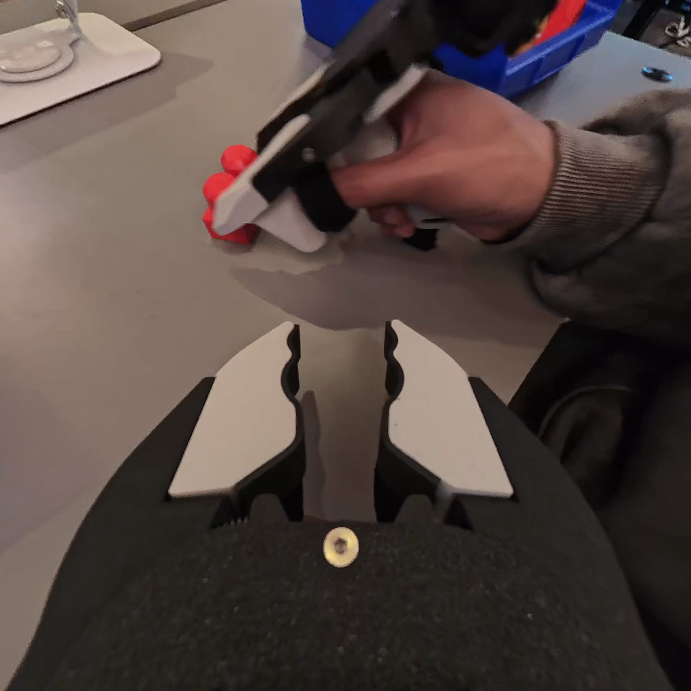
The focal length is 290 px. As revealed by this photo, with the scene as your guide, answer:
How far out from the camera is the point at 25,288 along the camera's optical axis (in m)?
0.20

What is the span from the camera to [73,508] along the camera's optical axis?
0.15 metres

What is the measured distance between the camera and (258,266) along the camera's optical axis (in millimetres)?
214

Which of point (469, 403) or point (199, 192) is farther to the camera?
point (199, 192)

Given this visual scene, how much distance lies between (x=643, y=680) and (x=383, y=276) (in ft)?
0.66

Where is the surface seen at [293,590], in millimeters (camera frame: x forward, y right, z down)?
(44, -8, 37)

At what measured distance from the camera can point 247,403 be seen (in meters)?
0.08

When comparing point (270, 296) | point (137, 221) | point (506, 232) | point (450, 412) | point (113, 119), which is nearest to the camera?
point (450, 412)

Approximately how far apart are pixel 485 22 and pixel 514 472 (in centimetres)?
16.3

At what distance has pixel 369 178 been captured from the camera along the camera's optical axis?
14.6 centimetres

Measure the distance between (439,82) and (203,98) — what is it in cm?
28.2

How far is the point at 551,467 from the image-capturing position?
6.6 cm

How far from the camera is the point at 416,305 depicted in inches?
8.06

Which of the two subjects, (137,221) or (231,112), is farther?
(231,112)

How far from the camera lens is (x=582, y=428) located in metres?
0.20

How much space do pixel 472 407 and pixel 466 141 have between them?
13.0cm

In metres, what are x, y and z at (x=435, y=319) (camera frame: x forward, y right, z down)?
(0.200, 0.062, -0.018)

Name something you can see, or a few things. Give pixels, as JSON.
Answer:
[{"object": "red block", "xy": [228, 175]}, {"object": "clear stand", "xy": [56, 63]}]
